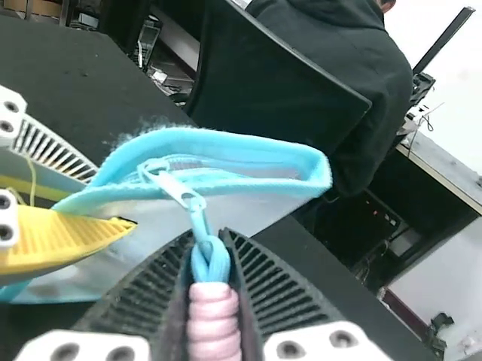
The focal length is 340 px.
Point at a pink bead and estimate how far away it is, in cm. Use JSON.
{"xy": [211, 316], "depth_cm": 10.1}
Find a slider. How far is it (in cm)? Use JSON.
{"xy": [169, 185], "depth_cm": 14.5}
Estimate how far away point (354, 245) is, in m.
1.448
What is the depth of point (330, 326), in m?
0.078
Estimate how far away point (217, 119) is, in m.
0.812
